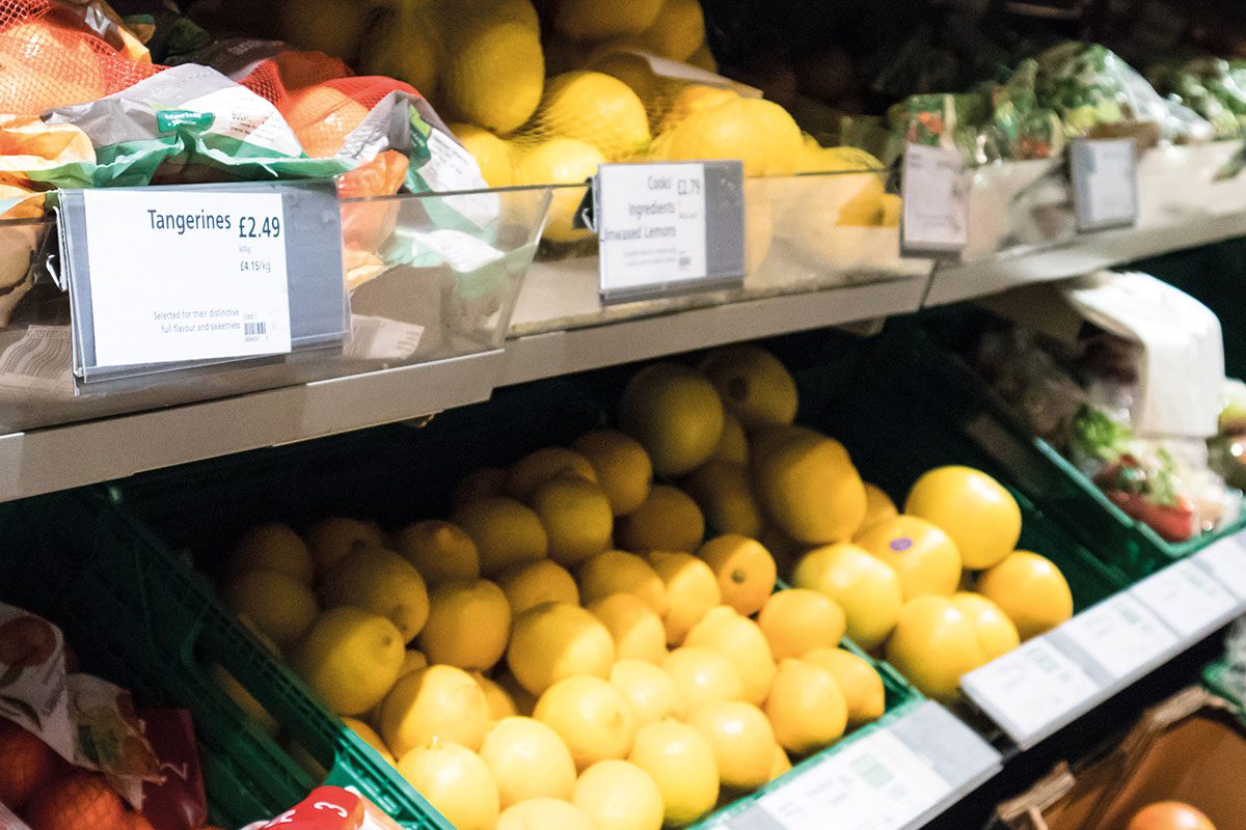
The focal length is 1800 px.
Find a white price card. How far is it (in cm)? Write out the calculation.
Location: (186, 275)
Endpoints: (91, 270), (286, 280)
Size in pixels = sqrt((286 - 91)^2 + (280 - 270)^2) = 195 px
True size ≈ 9.5 cm
Depth = focal length * true size / size in pixels = 1800 * 9.5 / 195 = 87.7 cm
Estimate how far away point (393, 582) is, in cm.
123.2
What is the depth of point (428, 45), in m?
1.173
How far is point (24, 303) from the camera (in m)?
0.848
